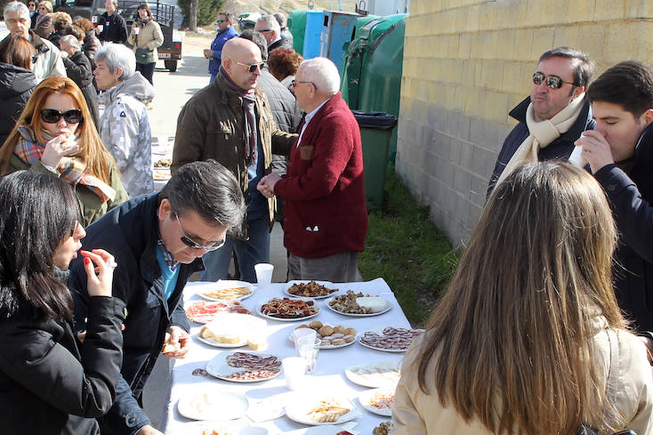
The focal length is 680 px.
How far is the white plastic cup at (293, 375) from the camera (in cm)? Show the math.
Opposite edges: (292, 356), (295, 390)
True size ≈ 13.4 cm
Size in pixels = √((295 − 292)² + (390 − 356)²) = 34 px
Distance from the camera = focal length × true size ÷ size in pixels = 680 × 13.4 ÷ 34 = 268.0 cm
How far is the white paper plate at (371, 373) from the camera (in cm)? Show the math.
Opposite edges: (344, 375), (399, 370)
True size ≈ 23.0 cm
Size in pixels = √((399 − 344)² + (375 − 370)²) = 55 px
Distance from the camera = focal length × true size ÷ size in pixels = 680 × 23.0 ÷ 55 = 284.4 cm
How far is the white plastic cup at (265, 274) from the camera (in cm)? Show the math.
Opposite edges: (263, 263), (263, 287)
True size ≈ 13.9 cm
Size in pixels = 287 − 263 = 24 px
Distance from the camera = focal length × true size ÷ size in pixels = 680 × 13.9 ÷ 24 = 393.8 cm
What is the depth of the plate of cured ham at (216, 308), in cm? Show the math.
Opposite edges: (185, 312), (251, 312)
True size ≈ 34.6 cm
Size in pixels = 251 − 185 = 66 px
Distance from the camera = focal length × true size ÷ size in pixels = 680 × 34.6 ÷ 66 = 356.5 cm
